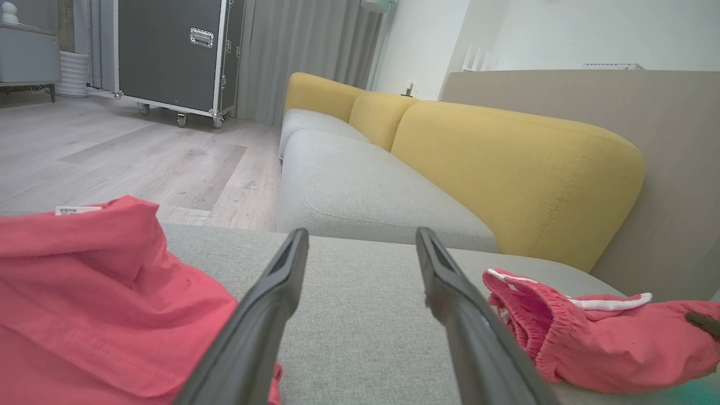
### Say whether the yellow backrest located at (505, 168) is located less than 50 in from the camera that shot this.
Yes

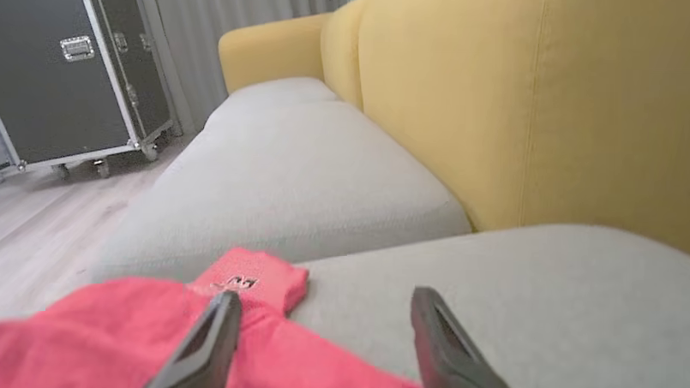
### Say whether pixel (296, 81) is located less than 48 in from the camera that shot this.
No

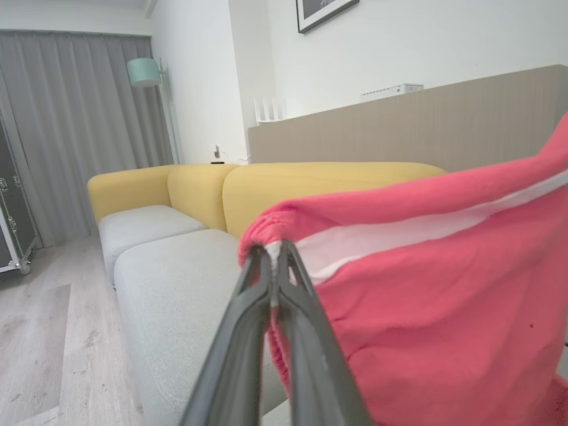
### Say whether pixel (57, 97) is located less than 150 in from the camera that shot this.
Yes

